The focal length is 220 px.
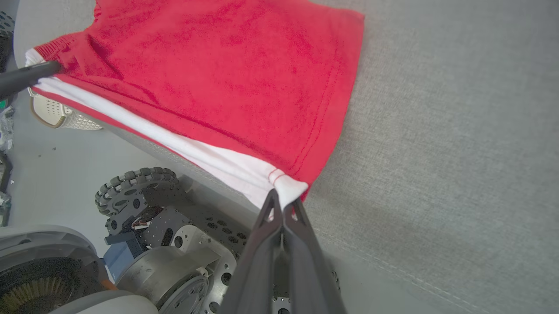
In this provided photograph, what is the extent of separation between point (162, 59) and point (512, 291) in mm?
274

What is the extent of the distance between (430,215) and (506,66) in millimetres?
86

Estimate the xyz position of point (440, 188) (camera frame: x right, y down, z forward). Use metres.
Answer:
(0.089, 0.018, 0.116)

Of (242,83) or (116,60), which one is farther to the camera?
(116,60)

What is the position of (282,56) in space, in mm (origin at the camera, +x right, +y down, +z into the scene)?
(2, -66, 143)

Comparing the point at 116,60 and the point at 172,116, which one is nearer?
the point at 172,116

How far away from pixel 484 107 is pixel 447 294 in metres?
0.103

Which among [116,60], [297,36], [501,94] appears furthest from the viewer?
[116,60]

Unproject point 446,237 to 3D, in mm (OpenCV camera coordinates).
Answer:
(92, 45, 115)

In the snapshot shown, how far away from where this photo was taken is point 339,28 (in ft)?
0.429

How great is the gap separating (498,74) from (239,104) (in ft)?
0.485

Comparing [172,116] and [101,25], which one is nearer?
[172,116]

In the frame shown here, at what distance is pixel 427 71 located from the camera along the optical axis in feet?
0.382

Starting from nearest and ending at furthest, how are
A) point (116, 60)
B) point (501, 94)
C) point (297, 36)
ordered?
point (501, 94)
point (297, 36)
point (116, 60)

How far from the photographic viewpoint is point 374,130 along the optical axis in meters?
0.128

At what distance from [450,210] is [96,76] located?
290 mm

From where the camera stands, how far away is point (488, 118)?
0.107 metres

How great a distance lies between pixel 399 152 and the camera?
12.3cm

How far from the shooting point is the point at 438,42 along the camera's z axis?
114mm

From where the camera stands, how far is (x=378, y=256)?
0.129 m

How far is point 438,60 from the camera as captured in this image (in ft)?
0.376

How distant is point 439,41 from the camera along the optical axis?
11.4cm

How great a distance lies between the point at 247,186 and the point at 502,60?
0.152 meters
